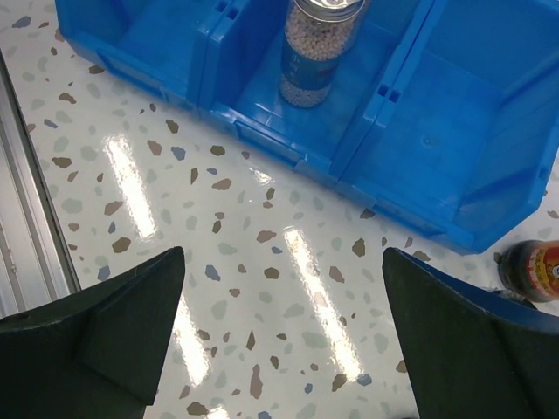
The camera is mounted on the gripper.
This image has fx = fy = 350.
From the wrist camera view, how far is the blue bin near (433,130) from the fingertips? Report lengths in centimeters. 32.9 cm
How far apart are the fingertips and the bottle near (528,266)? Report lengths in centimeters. 30.4 cm
